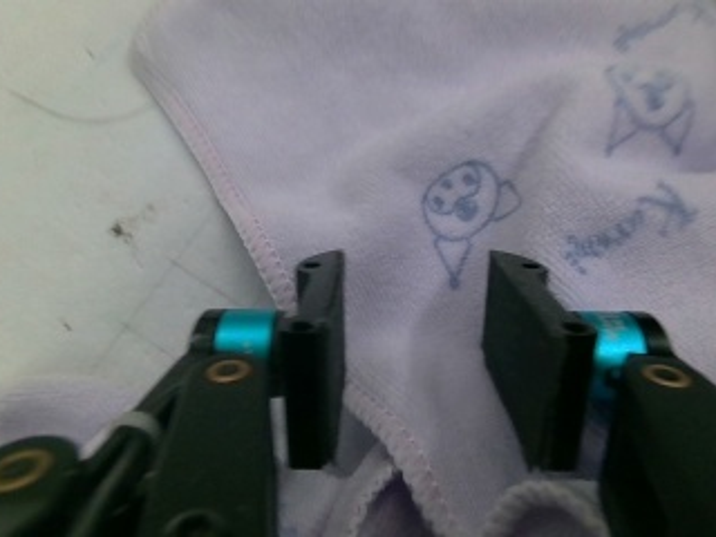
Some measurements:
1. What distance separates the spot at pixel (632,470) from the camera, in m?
That's 0.064m.
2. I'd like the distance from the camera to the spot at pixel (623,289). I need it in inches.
About 4.1in.
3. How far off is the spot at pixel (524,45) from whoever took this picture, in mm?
Approximately 143mm.
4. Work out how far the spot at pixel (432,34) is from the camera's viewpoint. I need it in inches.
It's about 5.5in away.
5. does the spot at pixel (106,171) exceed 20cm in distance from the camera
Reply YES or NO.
NO
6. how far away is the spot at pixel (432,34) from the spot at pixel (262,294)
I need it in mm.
Around 91mm.
